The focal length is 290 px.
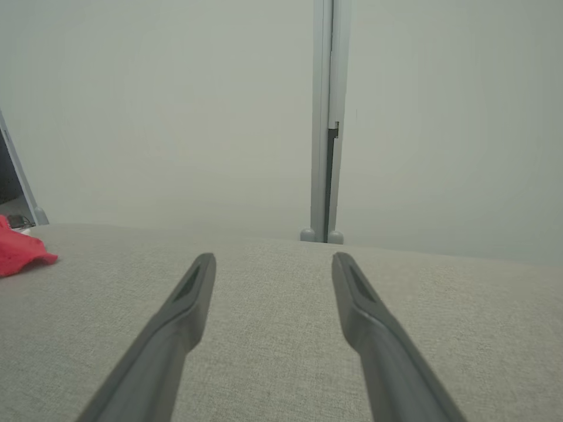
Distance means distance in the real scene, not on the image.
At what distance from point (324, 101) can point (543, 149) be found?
424 mm

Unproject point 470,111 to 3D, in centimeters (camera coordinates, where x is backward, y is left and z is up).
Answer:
(-56.9, -35.5, 18.6)

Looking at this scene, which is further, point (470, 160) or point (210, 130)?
point (210, 130)

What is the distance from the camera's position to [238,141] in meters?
0.705

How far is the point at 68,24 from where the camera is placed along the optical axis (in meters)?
0.696

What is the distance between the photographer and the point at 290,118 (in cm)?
65.8

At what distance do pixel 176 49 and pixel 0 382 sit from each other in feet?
2.227

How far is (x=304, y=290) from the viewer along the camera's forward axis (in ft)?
0.963

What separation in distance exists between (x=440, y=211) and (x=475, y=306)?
0.418 meters

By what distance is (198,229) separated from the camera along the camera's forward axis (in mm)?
826

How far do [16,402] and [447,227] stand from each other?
0.739 meters

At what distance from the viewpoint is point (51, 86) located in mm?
770

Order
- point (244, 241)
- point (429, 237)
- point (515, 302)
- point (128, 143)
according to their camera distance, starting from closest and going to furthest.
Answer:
point (515, 302) → point (244, 241) → point (429, 237) → point (128, 143)

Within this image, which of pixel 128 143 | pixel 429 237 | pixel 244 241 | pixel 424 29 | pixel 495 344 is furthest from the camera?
pixel 128 143

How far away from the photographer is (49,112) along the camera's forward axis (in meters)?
0.805

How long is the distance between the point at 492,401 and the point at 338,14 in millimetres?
630

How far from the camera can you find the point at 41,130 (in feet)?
2.731

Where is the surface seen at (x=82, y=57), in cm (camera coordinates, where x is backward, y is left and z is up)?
(-71.9, 49.8, 38.6)

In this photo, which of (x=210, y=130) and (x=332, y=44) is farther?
(x=210, y=130)

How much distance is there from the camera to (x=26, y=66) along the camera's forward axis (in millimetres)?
766

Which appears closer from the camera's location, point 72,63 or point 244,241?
point 244,241

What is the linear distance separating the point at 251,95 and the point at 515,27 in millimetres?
487

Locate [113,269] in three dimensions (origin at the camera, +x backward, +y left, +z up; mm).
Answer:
(-339, 206, -72)
